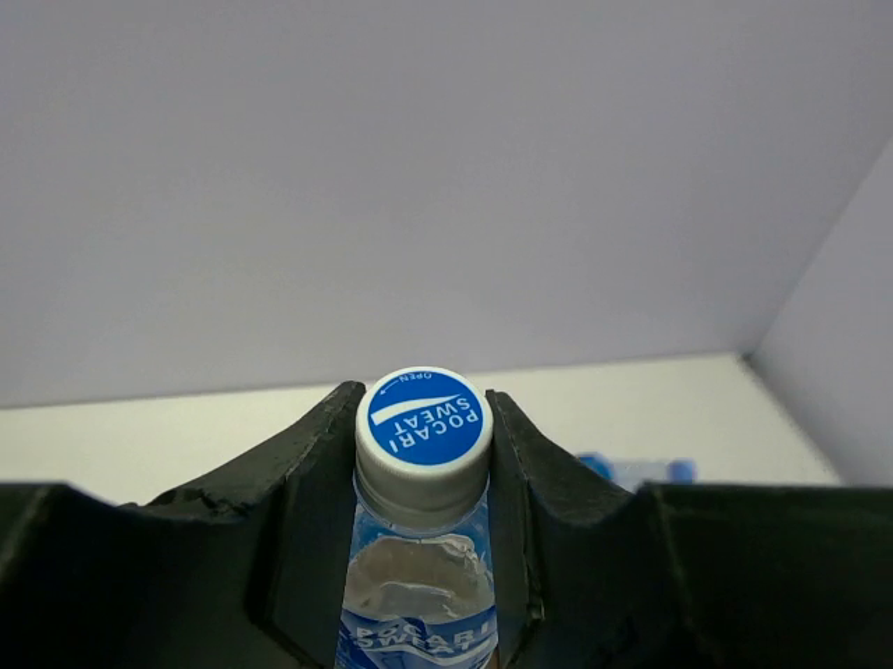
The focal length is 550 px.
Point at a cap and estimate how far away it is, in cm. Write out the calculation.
Pixel: (423, 418)
Opposite edges: (424, 367), (424, 530)
Size in the image = 530 - 367 = 163 px
Physical size ≈ 3.5 cm
Depth = focal length · physical size / size in the image = 550 · 3.5 / 163 = 11.8 cm
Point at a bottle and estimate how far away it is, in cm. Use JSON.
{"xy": [420, 602], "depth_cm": 13.9}
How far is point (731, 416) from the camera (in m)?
0.80
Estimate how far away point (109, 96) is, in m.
0.49
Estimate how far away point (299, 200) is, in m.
0.59
